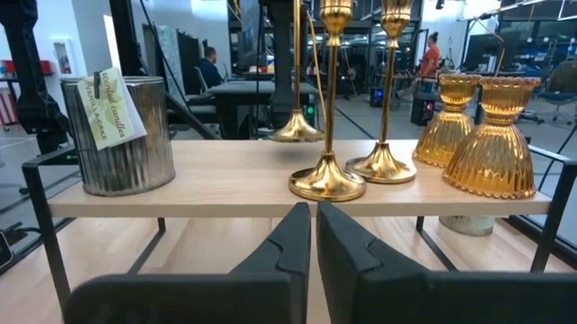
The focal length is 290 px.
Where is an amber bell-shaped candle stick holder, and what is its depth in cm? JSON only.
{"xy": [489, 167], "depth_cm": 23.6}
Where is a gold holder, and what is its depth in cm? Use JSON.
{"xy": [381, 169], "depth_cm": 26.9}
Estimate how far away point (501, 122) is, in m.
0.24
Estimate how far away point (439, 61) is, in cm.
432.4
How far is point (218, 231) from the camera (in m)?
0.45
